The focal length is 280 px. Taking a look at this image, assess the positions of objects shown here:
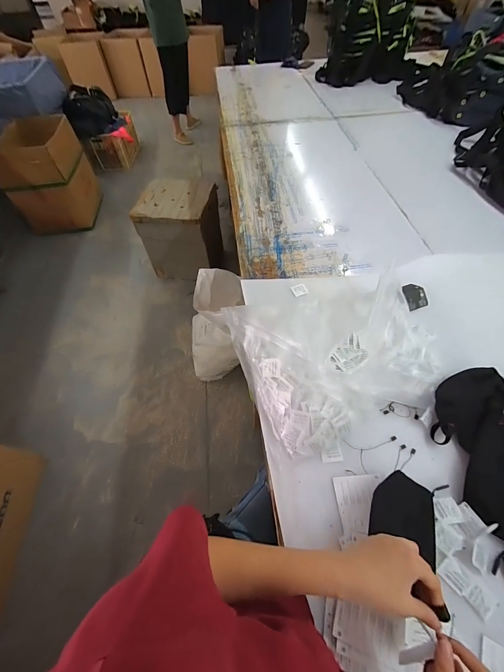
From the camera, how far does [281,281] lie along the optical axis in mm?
811

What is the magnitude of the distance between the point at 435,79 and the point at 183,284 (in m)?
1.814

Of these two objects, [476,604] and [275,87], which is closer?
[476,604]

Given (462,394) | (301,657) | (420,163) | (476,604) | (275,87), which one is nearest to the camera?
(301,657)

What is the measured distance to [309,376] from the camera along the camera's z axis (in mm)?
566

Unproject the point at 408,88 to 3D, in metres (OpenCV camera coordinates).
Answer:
(0.905, -1.434, 1.598)

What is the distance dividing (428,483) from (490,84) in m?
1.711

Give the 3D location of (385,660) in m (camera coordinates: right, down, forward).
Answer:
(0.184, 0.450, 0.382)

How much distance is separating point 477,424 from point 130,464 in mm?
1267

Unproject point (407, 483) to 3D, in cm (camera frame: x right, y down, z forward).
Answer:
(27.3, 25.8, 48.4)

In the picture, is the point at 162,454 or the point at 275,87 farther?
the point at 275,87

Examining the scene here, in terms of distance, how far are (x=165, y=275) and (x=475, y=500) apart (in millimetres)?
1879

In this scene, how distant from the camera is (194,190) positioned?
5.372ft

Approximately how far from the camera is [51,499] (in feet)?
3.760

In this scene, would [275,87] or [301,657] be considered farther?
[275,87]

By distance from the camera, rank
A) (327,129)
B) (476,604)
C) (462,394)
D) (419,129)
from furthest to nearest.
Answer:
(327,129), (419,129), (462,394), (476,604)

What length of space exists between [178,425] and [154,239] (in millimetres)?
1067

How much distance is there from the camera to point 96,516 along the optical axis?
111.6 cm

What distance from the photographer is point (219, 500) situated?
3.799 ft

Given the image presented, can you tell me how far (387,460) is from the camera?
53.3 centimetres

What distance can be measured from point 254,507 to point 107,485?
91.4cm

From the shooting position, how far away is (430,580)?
0.326 meters

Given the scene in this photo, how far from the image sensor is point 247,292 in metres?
0.792
